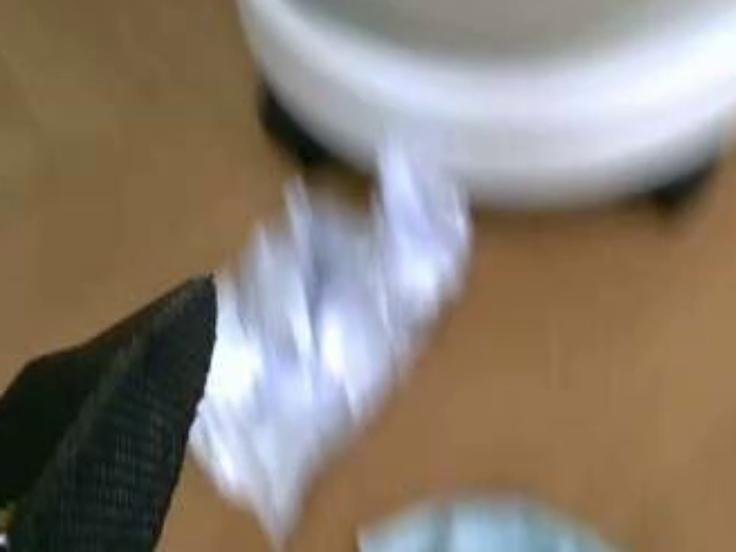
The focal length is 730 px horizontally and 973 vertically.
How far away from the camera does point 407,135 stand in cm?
37.0

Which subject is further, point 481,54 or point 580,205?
point 580,205

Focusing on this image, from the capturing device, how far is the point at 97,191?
1.688 feet

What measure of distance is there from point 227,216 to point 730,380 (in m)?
0.313

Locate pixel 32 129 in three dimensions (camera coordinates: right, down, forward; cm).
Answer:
(-24.2, -8.0, 55.7)

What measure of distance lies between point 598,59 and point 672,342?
4.99 inches

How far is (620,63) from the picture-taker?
331mm

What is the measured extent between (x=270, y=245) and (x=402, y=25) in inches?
4.65

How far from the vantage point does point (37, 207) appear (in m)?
0.519

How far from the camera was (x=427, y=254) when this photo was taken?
0.359 meters

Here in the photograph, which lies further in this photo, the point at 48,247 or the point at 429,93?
the point at 48,247

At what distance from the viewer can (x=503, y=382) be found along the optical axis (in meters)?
0.388

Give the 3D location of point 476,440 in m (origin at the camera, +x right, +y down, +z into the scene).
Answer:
(0.058, 0.065, 0.375)

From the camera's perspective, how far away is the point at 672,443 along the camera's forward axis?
0.353m

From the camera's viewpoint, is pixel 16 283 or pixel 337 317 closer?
pixel 337 317

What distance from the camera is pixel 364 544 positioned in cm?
35.1

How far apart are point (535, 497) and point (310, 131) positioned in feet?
0.722

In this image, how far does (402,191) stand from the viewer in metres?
0.367

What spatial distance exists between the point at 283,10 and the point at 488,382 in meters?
0.186

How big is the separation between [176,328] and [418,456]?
28.5 cm

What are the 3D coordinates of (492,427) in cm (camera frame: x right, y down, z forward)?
(6.7, 6.0, 37.7)
